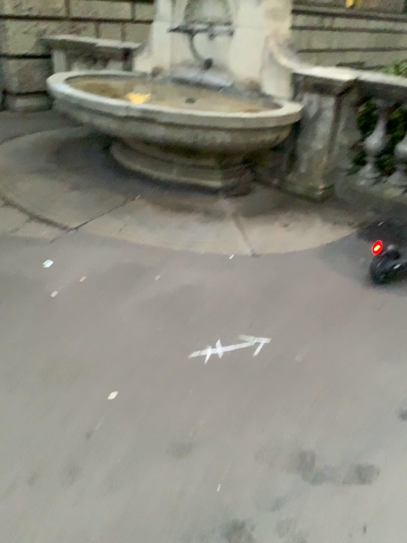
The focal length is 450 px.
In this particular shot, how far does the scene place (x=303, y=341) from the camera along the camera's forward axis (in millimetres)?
2352

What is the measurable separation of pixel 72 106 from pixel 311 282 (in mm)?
2599

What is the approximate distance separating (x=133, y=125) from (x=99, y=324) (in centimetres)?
192

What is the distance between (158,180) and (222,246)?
58.5 inches

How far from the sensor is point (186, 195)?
164 inches

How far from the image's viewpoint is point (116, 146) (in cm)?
464

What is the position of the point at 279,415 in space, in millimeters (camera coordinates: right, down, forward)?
(325, 632, 1884)

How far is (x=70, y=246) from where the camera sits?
3166mm

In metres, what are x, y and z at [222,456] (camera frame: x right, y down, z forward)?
(0.07, 0.71, 1.68)

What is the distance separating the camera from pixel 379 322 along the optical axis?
255cm

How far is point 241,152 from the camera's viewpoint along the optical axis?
379 cm

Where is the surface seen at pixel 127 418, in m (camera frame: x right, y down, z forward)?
(-0.30, 0.61, 1.80)

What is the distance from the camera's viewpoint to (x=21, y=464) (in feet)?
5.20

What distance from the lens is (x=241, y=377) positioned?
2.07 meters

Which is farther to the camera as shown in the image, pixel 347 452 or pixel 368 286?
pixel 368 286

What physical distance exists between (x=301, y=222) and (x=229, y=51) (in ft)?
6.08

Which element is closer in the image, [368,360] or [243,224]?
[368,360]

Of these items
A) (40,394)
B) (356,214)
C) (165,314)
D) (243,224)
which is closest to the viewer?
(40,394)

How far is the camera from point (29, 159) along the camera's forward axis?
4.97 metres

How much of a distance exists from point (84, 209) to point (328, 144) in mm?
2220

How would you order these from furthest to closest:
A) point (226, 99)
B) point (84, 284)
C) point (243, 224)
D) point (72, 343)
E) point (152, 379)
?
point (226, 99) > point (243, 224) > point (84, 284) > point (72, 343) > point (152, 379)

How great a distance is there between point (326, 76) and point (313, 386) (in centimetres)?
262

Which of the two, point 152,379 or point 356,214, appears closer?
point 152,379
